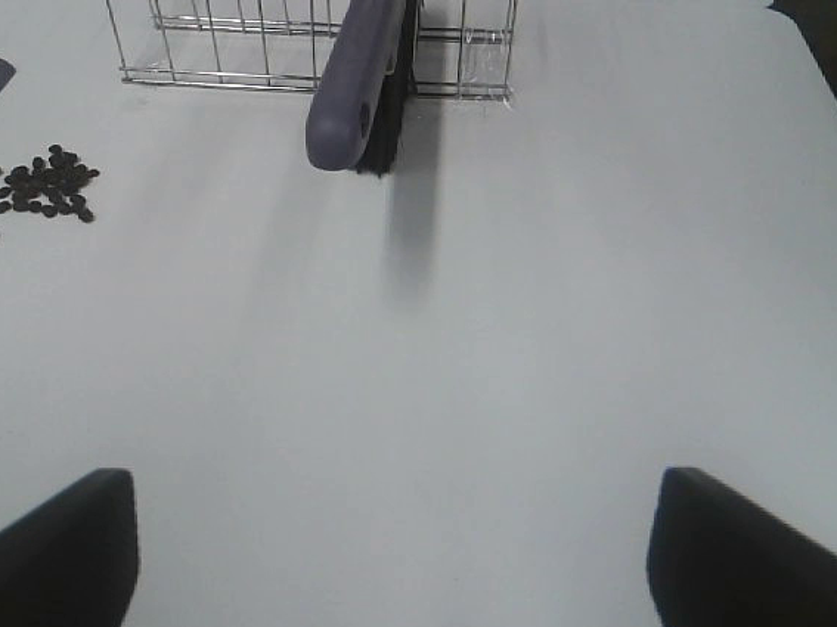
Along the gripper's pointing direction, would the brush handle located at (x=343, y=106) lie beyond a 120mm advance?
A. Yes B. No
A
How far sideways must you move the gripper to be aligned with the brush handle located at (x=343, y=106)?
Left by 1.9cm.
